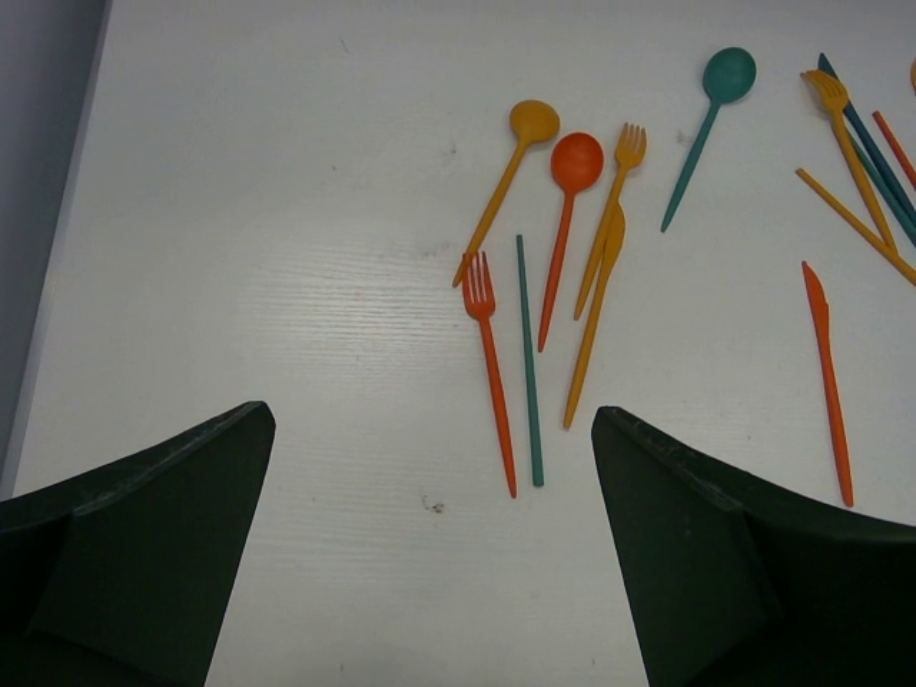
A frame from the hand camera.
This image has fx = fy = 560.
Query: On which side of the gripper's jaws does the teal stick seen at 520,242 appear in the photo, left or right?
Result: Right.
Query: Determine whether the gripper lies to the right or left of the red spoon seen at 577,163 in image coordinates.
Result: Left.
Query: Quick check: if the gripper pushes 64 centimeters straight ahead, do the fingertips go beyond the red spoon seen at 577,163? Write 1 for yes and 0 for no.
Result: 1
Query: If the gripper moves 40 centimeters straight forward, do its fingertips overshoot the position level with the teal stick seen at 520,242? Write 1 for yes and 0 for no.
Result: 1
